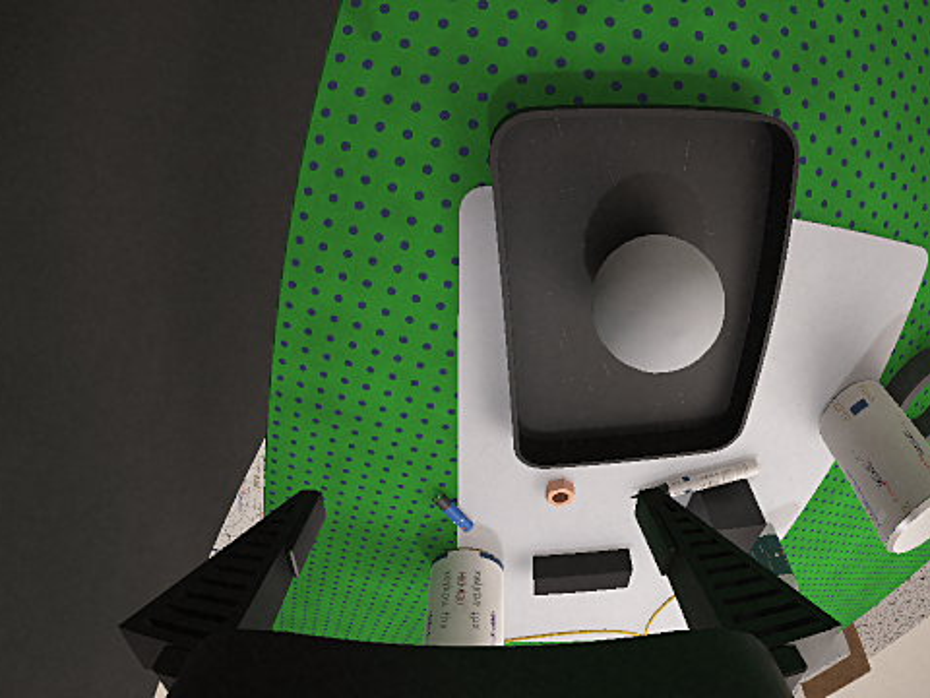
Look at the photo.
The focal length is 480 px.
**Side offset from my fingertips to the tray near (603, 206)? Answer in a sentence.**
It's 0.062 m to the right.

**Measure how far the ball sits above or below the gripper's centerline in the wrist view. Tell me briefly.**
About 0.028 m up.

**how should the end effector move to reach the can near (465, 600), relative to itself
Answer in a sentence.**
Move the gripper 0.008 m to the left, 0.227 m down and 0.187 m forward.

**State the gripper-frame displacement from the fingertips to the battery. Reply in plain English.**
Should be 0.019 m to the left, 0.157 m down and 0.213 m forward.

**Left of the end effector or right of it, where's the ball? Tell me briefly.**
right

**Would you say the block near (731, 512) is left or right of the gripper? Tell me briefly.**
Right, that's it.

